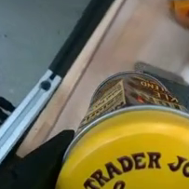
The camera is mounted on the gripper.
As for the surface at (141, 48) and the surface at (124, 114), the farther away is the surface at (141, 48).
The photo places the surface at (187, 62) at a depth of 13.0 inches.
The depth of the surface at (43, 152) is 3.4 inches.
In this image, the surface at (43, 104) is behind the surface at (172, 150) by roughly 10.6 inches.
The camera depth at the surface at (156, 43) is 12.9 inches.
